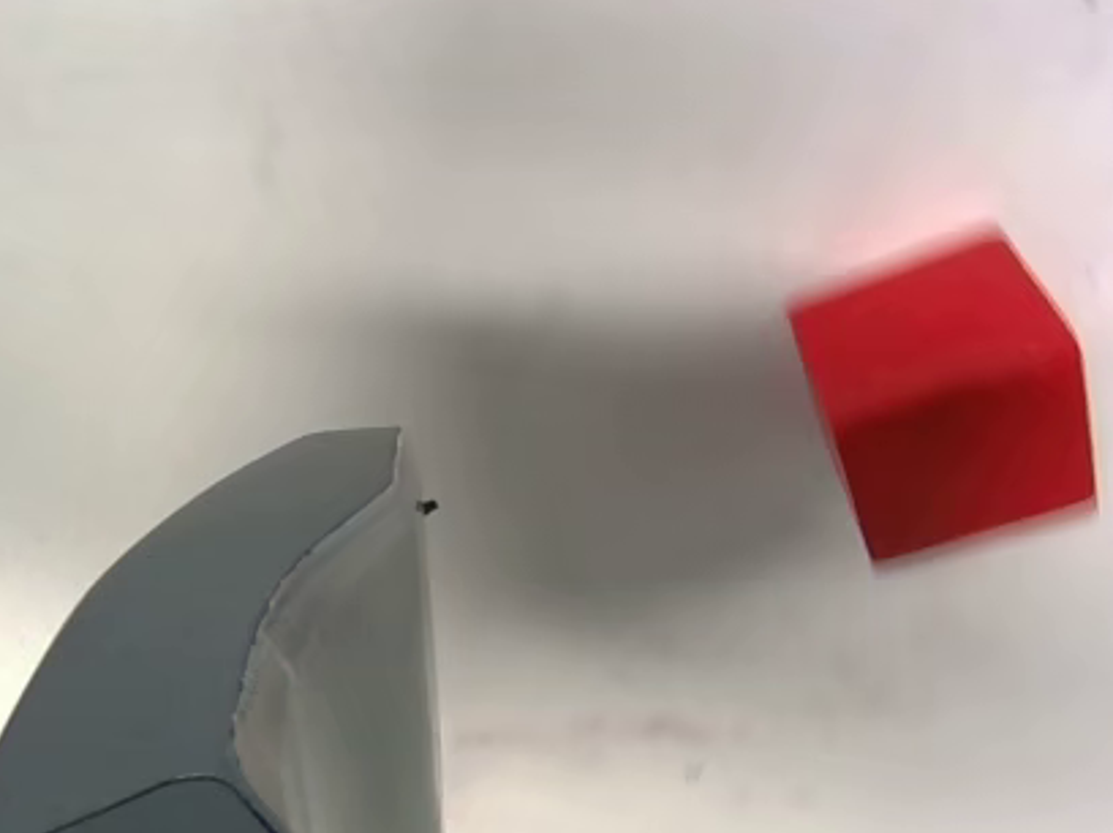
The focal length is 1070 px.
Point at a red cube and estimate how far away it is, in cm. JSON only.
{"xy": [940, 360], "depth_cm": 18.3}
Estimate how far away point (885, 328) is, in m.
0.195
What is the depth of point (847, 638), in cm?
27.7
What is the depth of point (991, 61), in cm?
17.8
